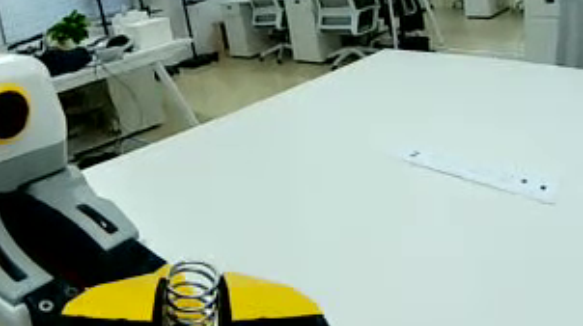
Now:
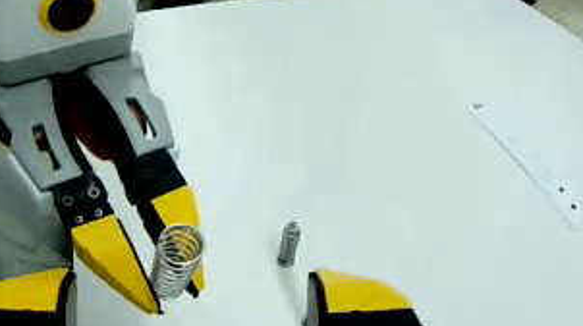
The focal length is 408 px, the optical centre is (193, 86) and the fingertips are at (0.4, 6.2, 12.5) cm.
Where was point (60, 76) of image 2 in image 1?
[3, 196]
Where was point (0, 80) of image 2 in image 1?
out of view
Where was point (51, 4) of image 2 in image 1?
out of view
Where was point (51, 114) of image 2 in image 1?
[3, 232]
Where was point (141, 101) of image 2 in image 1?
[93, 205]
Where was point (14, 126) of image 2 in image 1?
out of view
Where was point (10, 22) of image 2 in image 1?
out of view
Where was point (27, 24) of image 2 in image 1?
out of view
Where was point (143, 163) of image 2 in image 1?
[114, 255]
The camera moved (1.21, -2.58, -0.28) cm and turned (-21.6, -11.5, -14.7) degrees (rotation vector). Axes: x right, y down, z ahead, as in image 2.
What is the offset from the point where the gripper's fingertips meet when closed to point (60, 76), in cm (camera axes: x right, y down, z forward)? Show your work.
Same point in image 1: (3, 196)
Lens distortion: too large to triangulate
Depth by eye ≈ 20.6 cm
Right of the camera ≈ -6.9 cm
Down from the camera ≈ -0.5 cm
Offset = (right, down, depth) − fingertips = (-6.9, -0.5, 20.6) − (0.4, 6.2, 12.5) = (-7.3, -6.7, 8.1) cm
Would closing now pinch that exact spot? no
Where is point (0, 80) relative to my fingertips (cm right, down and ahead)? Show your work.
Same point in image 1: out of view, so can't triangulate
Depth by eye ≈ 18.8 cm
Right of the camera ≈ -9.6 cm
Down from the camera ≈ -0.3 cm
Offset = (right, down, depth) − fingertips = (-9.6, -0.3, 18.8) − (0.4, 6.2, 12.5) = (-10.0, -6.5, 6.3) cm
Would closing now pinch that exact spot? no
